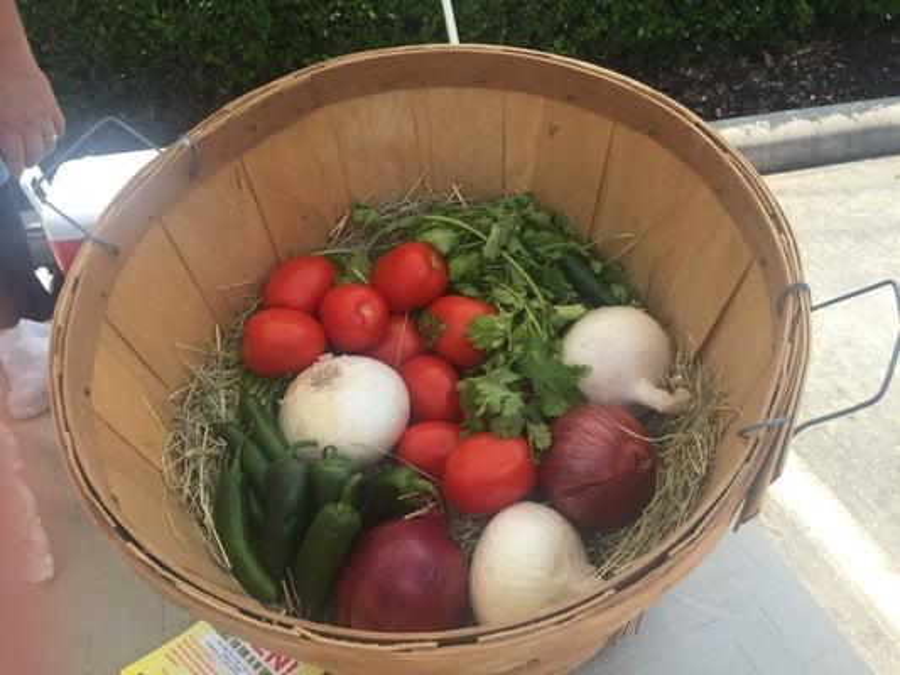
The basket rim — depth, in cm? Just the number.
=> 71.6
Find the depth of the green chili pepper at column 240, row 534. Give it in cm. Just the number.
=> 88.4
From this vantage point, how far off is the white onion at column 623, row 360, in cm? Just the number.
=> 94.8
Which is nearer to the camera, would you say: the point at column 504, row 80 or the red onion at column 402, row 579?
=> red onion at column 402, row 579
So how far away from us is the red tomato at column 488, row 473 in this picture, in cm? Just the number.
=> 88.2
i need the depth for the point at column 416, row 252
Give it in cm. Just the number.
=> 100.0
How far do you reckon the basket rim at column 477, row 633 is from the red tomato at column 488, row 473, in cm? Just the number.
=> 17.8
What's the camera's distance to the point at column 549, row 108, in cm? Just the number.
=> 101.3
